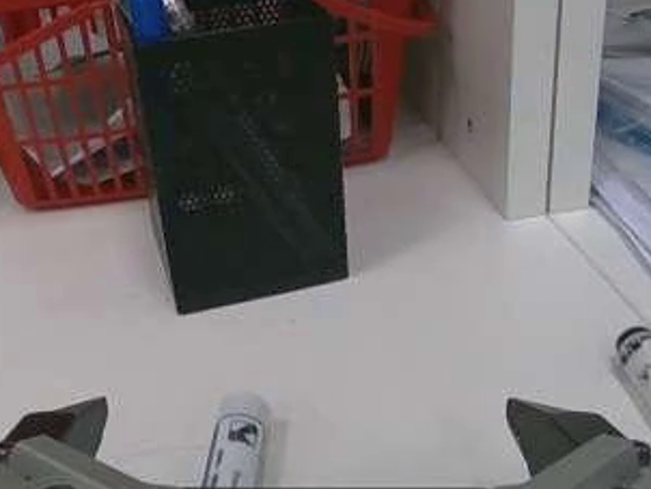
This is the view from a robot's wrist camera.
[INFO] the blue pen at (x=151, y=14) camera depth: 10.8 in
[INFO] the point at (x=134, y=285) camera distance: 14.0 in
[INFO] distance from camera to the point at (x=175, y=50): 11.1 in
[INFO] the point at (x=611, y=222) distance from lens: 14.6 in
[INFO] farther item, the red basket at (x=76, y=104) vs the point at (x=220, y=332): the red basket at (x=76, y=104)
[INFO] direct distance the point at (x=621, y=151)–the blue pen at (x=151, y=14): 9.0 in
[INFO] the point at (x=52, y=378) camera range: 12.0 in
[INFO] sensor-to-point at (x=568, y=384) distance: 11.2 in
